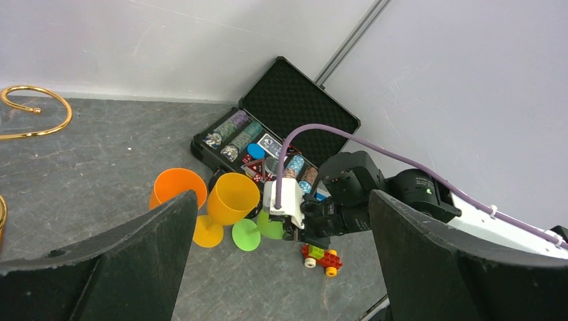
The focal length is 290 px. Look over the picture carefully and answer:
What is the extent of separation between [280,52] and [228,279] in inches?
25.70

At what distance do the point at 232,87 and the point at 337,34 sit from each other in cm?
38.1

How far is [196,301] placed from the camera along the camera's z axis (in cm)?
52.6

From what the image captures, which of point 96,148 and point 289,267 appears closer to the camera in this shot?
point 96,148

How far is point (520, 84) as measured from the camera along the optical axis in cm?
66.6

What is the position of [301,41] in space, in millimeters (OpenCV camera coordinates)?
(40, -368, 883)

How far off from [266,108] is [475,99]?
56.0cm

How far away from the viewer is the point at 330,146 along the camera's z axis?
87.8 cm

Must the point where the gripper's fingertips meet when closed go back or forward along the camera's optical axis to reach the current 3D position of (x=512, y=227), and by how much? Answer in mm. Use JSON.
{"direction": "forward", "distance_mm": 231}

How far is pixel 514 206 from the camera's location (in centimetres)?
69.7

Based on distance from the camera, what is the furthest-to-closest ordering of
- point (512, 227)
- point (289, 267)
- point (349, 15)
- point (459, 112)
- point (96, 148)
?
point (349, 15), point (459, 112), point (289, 267), point (96, 148), point (512, 227)

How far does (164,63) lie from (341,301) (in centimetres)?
73.0

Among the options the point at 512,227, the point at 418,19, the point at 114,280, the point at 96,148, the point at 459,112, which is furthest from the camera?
the point at 418,19

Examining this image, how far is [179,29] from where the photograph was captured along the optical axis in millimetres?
664

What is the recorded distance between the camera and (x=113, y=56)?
0.639 meters

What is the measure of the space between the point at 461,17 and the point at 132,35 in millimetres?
800

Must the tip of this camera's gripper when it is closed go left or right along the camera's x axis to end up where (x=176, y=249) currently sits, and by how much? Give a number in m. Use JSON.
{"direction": "left", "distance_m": 0.044}

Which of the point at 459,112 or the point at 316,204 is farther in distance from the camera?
the point at 459,112

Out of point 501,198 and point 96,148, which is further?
point 501,198

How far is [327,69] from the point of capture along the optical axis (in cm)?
104.2

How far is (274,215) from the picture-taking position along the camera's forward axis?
39.6cm

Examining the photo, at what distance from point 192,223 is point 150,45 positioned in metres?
0.659

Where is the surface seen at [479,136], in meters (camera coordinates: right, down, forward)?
(0.489, -0.065, 0.736)

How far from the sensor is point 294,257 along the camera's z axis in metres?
0.699

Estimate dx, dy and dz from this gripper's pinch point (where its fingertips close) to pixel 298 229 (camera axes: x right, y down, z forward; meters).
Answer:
(0.017, 0.083, 0.281)

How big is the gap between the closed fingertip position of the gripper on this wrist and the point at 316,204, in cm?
31.2

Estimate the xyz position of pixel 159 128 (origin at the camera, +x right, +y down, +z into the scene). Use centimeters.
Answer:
(-31.8, -8.1, 71.2)
